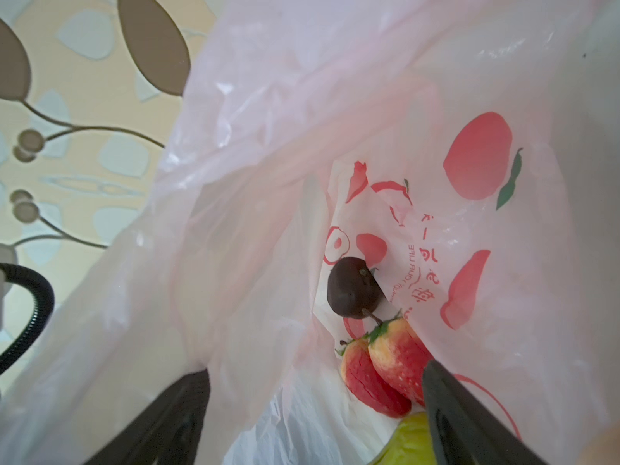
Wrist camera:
How wide is the dark purple fruit @ (354, 291), so I know how far to open the claw? (in cm)
Answer:
5.5
Please give distance of the dark purple fruit @ (354, 291) from the strawberry @ (369, 388). (in cm)
Answer:
8.3
